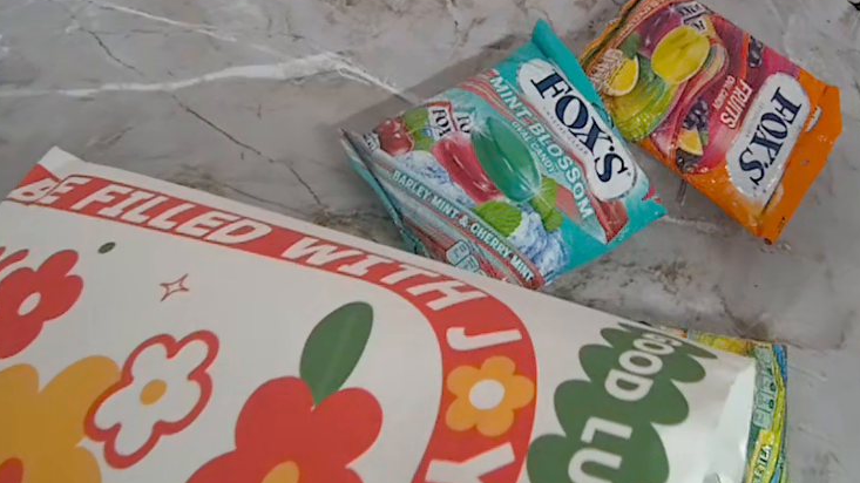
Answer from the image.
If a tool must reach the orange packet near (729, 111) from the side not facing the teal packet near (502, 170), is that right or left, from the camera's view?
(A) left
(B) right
(B) right
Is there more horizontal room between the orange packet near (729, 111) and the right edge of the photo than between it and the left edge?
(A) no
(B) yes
(A) no
